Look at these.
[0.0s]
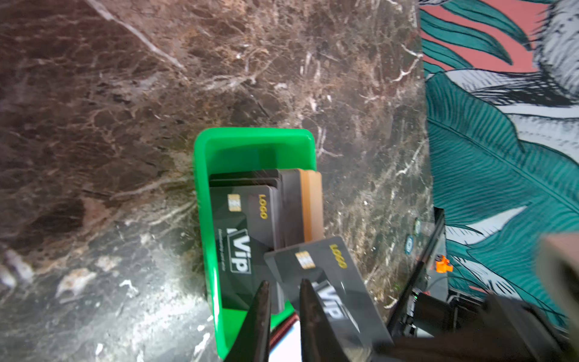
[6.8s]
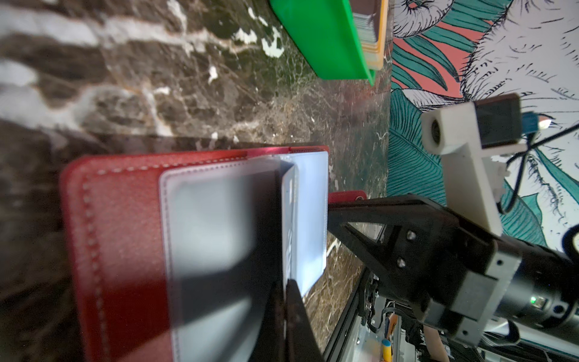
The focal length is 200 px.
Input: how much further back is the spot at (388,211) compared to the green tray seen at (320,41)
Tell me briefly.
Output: Around 37 mm, I think.
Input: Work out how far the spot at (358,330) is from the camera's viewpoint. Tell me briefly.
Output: Maybe 319 mm.
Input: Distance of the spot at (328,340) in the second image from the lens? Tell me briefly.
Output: Looks like 220 mm.
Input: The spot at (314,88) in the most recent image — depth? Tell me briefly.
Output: About 161 mm.
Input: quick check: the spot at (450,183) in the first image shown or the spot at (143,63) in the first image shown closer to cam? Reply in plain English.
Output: The spot at (143,63) in the first image shown, I think.
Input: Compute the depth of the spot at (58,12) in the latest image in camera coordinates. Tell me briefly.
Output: Around 47 mm.
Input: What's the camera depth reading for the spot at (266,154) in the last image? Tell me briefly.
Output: Approximately 103 mm.
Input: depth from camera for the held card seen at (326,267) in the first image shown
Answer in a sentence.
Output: Its depth is about 121 mm.
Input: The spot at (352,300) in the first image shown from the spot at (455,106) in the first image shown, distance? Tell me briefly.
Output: 582 mm
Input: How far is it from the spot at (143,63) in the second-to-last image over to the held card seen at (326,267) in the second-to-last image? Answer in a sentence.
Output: The distance is about 161 mm.
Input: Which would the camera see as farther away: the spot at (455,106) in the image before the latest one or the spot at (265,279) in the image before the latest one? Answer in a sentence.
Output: I think the spot at (455,106) in the image before the latest one.
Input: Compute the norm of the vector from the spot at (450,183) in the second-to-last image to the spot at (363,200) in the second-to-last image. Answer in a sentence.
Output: It comes to 432 mm.
